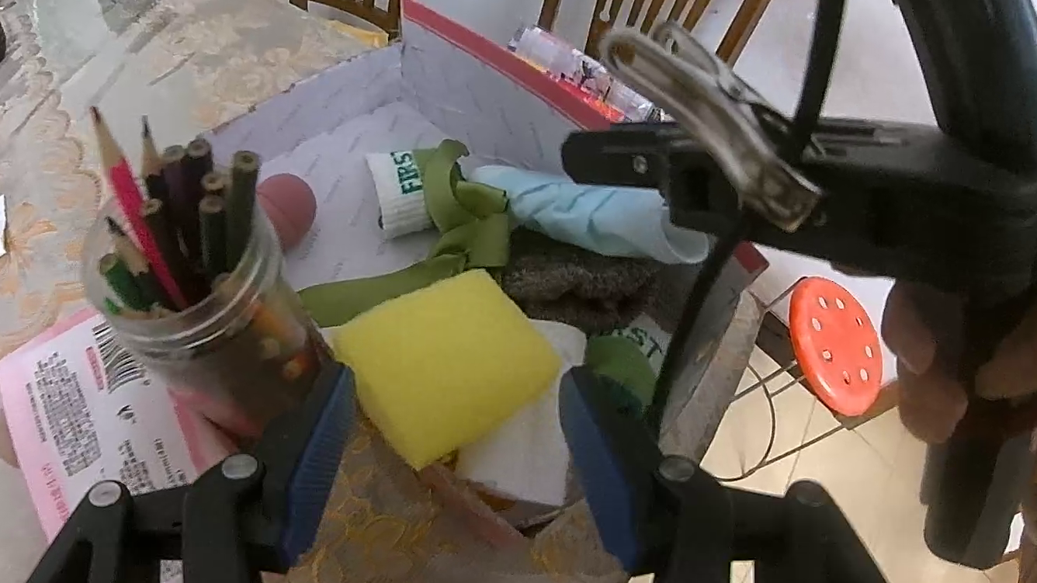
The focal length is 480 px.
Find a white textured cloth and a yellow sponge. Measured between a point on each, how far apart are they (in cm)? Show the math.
White textured cloth: at (397, 175), depth ≈ 26.7 cm
Yellow sponge: at (445, 361), depth ≈ 16.3 cm
Offset in the image plane ≈ 8.6 cm
Depth offset = 26.7 - 16.3 = 10.4 cm
Total distance = √(offset in the image plane² + depth offset²) = √(8.6² + 10.4²) = 13.5 cm
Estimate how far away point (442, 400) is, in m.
0.155
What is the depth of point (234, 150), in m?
0.275
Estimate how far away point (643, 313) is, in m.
0.220
